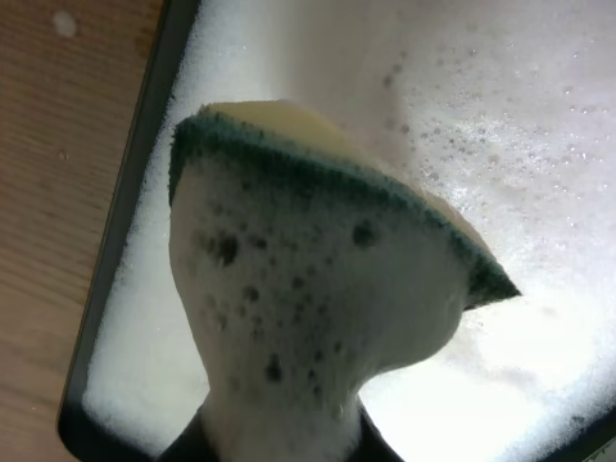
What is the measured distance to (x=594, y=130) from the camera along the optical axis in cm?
11.8

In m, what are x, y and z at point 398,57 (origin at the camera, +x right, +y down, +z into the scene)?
(0.026, -0.050, 0.122)

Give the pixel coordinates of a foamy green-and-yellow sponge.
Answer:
(317, 271)

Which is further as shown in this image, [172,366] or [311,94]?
[172,366]

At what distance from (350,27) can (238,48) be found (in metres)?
0.033

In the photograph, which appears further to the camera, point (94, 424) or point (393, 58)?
point (94, 424)

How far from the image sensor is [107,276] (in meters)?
0.157

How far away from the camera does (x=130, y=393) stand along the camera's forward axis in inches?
7.11

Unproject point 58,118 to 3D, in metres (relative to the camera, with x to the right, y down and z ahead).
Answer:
(-0.096, -0.043, 0.154)

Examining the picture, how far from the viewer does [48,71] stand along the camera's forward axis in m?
0.146

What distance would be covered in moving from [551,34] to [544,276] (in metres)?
0.075

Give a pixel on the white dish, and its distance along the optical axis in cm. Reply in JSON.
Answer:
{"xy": [587, 193], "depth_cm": 12.7}

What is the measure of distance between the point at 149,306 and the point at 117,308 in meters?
0.014

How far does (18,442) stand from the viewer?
0.799 ft

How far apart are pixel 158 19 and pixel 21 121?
70mm

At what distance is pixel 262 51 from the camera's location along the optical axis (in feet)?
0.399

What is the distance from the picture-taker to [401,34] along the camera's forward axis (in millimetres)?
119

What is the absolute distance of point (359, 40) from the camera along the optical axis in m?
0.121

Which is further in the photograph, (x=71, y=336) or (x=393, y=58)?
(x=71, y=336)
